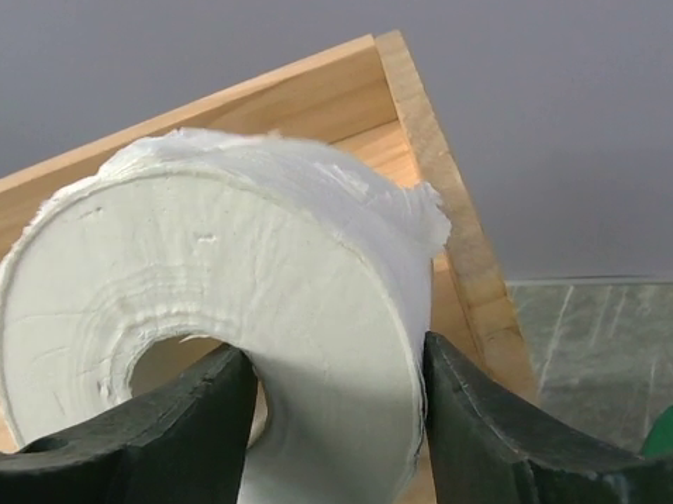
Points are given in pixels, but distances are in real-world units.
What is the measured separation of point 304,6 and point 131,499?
0.468 m

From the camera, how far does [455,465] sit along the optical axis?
0.319 ft

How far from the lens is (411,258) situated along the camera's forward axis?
0.483 ft

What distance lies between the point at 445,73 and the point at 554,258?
308 mm

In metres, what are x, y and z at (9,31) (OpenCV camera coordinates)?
(-0.322, -0.217, 0.563)

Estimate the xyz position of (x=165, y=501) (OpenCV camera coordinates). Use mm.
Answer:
(-26, 38, 83)

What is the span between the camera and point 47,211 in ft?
0.422

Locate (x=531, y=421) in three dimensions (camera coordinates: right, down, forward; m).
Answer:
(0.030, 0.026, 0.084)

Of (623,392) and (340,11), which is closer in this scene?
(340,11)

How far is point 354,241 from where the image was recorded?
4.70 inches

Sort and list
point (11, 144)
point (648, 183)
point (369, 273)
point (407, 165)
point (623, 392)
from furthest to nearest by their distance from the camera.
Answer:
1. point (11, 144)
2. point (623, 392)
3. point (648, 183)
4. point (407, 165)
5. point (369, 273)

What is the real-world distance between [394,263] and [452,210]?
89 mm

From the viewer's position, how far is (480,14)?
44.7 centimetres

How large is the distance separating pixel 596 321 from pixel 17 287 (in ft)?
2.179

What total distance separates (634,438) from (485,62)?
1.381ft

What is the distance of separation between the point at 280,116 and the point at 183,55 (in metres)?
0.273

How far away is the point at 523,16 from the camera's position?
44.0cm

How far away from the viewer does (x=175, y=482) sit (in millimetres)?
87

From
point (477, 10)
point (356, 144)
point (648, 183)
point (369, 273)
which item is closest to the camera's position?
point (369, 273)

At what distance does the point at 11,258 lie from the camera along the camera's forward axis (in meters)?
0.133

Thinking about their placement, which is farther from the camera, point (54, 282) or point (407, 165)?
point (407, 165)

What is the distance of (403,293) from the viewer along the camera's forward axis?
5.04 inches

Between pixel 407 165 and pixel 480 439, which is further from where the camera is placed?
pixel 407 165
